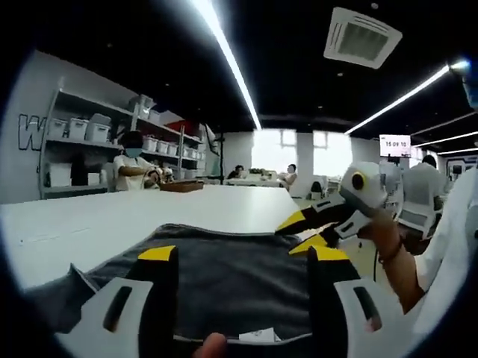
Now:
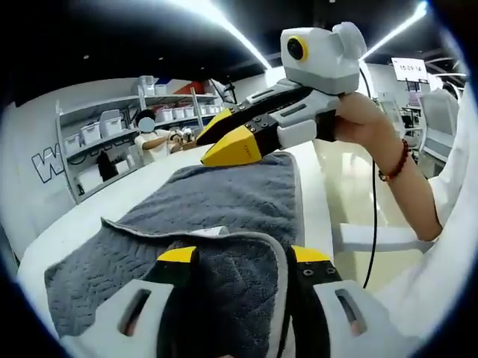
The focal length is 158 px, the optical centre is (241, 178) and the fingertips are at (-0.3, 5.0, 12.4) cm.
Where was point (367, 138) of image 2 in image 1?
[379, 237]
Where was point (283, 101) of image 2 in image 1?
[337, 214]
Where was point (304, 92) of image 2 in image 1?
[351, 210]
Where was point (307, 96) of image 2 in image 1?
[353, 214]
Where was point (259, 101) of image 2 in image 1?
[322, 211]
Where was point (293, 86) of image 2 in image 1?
[342, 201]
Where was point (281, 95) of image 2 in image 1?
[335, 207]
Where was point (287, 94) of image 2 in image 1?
[339, 207]
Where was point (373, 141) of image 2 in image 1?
[383, 240]
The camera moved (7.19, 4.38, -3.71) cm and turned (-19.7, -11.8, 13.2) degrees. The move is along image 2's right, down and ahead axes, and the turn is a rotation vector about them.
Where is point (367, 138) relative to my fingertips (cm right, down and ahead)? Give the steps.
In image 1: (379, 237)
Lens distortion: too large to triangulate
Depth by eye ≈ 14.1 cm
Right of the camera ≈ 15.1 cm
Down from the camera ≈ -4.8 cm
From the fingertips = (right, down, depth) - fingertips = (15.1, -4.8, 14.1) - (-0.3, 5.0, 12.4) = (15.4, -9.8, 1.7) cm
Would the fingertips close on that exact spot? no
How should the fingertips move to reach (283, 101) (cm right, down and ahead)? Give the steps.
In image 1: (337, 214)
Lens distortion: too large to triangulate
Depth by eye ≈ 14.9 cm
Right of the camera ≈ 4.4 cm
Down from the camera ≈ -8.1 cm
From the fingertips = (right, down, depth) - fingertips = (4.4, -8.1, 14.9) - (-0.3, 5.0, 12.4) = (4.7, -13.1, 2.5) cm
Would the fingertips close on that exact spot? no
